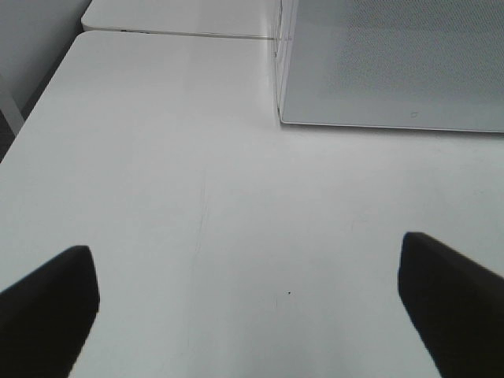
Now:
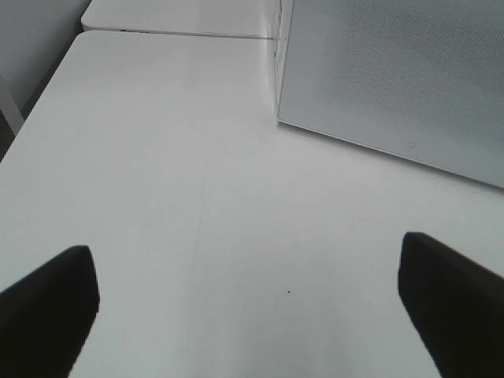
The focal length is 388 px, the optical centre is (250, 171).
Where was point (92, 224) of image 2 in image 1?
[92, 224]
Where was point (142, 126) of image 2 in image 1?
[142, 126]
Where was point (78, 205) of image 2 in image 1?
[78, 205]
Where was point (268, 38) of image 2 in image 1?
[269, 38]
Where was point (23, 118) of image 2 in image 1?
[23, 119]
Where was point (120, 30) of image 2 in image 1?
[121, 30]
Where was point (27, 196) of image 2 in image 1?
[27, 197]
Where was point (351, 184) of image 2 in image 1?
[351, 185]
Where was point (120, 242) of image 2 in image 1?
[120, 243]
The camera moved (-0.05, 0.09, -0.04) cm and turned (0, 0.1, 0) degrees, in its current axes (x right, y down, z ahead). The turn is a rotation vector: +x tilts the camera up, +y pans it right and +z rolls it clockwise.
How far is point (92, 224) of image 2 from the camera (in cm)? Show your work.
In image 1: (92, 224)
Lens distortion: small
Corrected for the turn = (92, 224) rotated by (0, -0.1, 0) degrees = (91, 224)
Parallax in x = 91 − 92 = -1 px, too small to triangulate
Estimated depth ≈ 41.9 cm
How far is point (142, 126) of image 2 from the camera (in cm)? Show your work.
In image 1: (142, 126)
Lens distortion: small
Corrected for the turn = (142, 126) rotated by (0, -0.1, 0) degrees = (141, 126)
Parallax in x = 141 − 142 = -1 px, too small to triangulate
Estimated depth ≈ 52.8 cm
